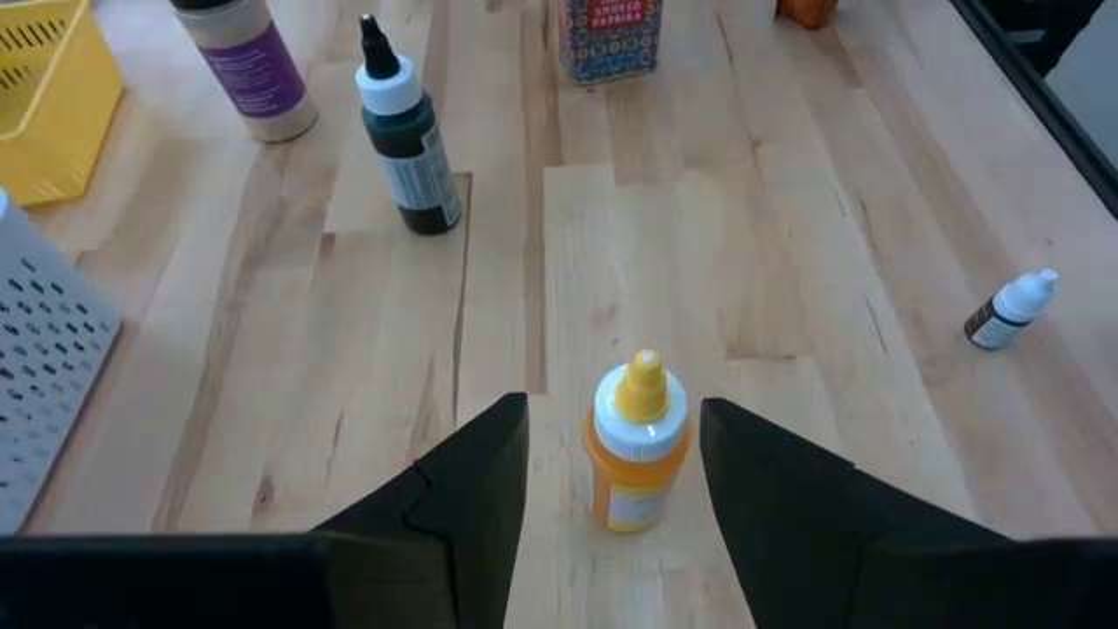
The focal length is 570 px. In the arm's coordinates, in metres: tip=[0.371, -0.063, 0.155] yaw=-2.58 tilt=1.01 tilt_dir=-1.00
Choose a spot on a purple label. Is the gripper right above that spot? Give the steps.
Purple label: at (245, 65)
Spot straight below the gripper: (599, 592)
Error right in the image ≈ -0.200 m
Error up in the image ≈ 0.272 m
Image right, in the arm's axes = (cos(yaw), sin(yaw)) = (cos(-2.58), sin(-2.58)) = (-0.846, -0.533)
Image up, in the arm's axes = (-sin(yaw), cos(yaw)) = (0.533, -0.846)
Move = error right × image right + error up × image up = -0.200 × (-0.846, -0.533) + 0.272 × (0.533, -0.846) = (0.314, -0.124) m
Goal = tip + move = (0.371, -0.063) + (0.314, -0.124) = (0.685, -0.187) m
Distance to move = √(0.314² + (-0.124)²) = 0.338 m
Lined up (within 0.02 m)? 0.338 ≥ 0.02, so no
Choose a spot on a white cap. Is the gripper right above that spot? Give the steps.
White cap: at (388, 89)
Spot straight below the gripper: (599, 592)
Error right in the image ≈ -0.089 m
Error up in the image ≈ 0.185 m
Image right, in the arm's axes = (cos(yaw), sin(yaw)) = (cos(-2.58), sin(-2.58)) = (-0.846, -0.533)
Image up, in the arm's axes = (-sin(yaw), cos(yaw)) = (0.533, -0.846)
Move = error right × image right + error up × image up = -0.089 × (-0.846, -0.533) + 0.185 × (0.533, -0.846) = (0.174, -0.109) m
Goal = tip + move = (0.371, -0.063) + (0.174, -0.109) = (0.545, -0.172) m
Distance to move = √(0.174² + (-0.109)²) = 0.205 m
Lined up (within 0.02 m)? 0.205 ≥ 0.02, so no
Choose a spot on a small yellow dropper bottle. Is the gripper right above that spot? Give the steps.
Small yellow dropper bottle: at (633, 444)
Spot straight below the gripper: (599, 592)
Error right in the image ≈ 0.009 m
Error up in the image ≈ 0.019 m
Image right, in the arm's axes = (cos(yaw), sin(yaw)) = (cos(-2.58), sin(-2.58)) = (-0.846, -0.533)
Image up, in the arm's axes = (-sin(yaw), cos(yaw)) = (0.533, -0.846)
Move = error right × image right + error up × image up = 0.009 × (-0.846, -0.533) + 0.019 × (0.533, -0.846) = (0.003, -0.021) m
Goal = tip + move = (0.371, -0.063) + (0.003, -0.021) = (0.374, -0.084) m
Distance to move = √(0.003² + (-0.021)²) = 0.021 m
Lined up (within 0.02 m)? 0.021 ≥ 0.02, so no
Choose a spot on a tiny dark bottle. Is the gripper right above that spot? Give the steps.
Tiny dark bottle: at (1010, 313)
Spot straight below the gripper: (599, 592)
Error right in the image ≈ 0.188 m
Error up in the image ≈ 0.105 m
Image right, in the arm's axes = (cos(yaw), sin(yaw)) = (cos(-2.58), sin(-2.58)) = (-0.846, -0.533)
Image up, in the arm's axes = (-sin(yaw), cos(yaw)) = (0.533, -0.846)
Move = error right × image right + error up × image up = 0.188 × (-0.846, -0.533) + 0.105 × (0.533, -0.846) = (-0.103, -0.189) m
Goal = tip + move = (0.371, -0.063) + (-0.103, -0.189) = (0.268, -0.252) m
Distance to move = √((-0.103)² + (-0.189)²) = 0.215 m
Lined up (within 0.02 m)? 0.215 ≥ 0.02, so no
